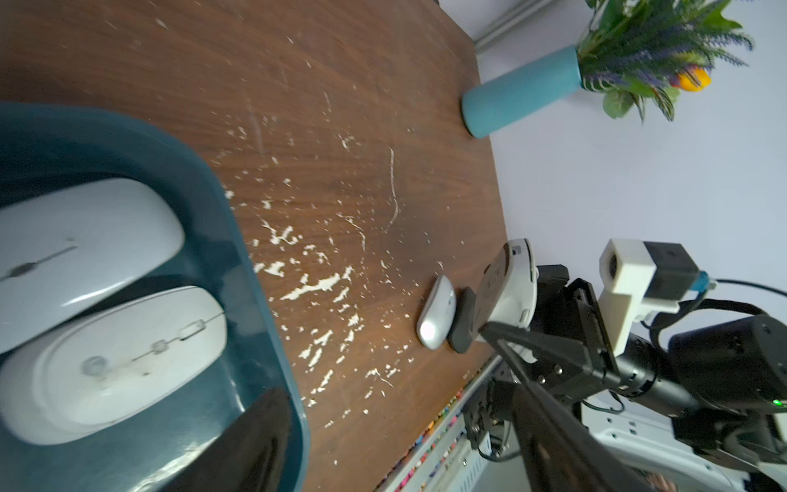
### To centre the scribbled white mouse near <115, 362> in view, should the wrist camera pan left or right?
left

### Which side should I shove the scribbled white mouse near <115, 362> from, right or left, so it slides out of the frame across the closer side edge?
right

